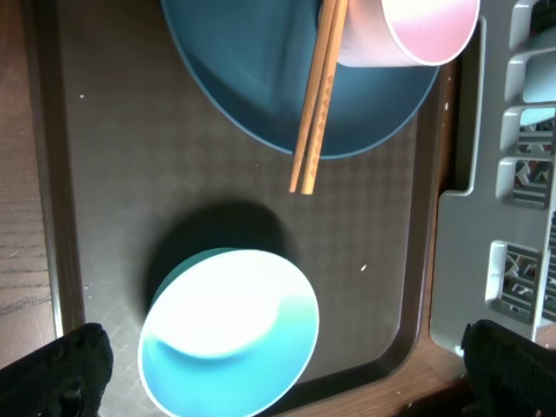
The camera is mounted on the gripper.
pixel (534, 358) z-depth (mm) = 70
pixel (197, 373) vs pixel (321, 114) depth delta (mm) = 45
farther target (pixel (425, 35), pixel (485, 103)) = pixel (485, 103)
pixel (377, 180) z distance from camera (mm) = 323
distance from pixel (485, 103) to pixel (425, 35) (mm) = 115
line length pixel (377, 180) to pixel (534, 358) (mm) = 260
